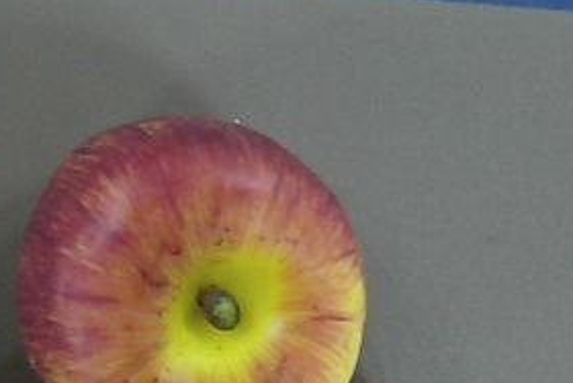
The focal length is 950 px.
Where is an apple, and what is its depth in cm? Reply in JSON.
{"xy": [193, 261], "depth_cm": 17.7}
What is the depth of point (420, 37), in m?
0.243
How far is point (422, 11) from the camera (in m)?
0.243
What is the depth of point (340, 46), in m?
0.239
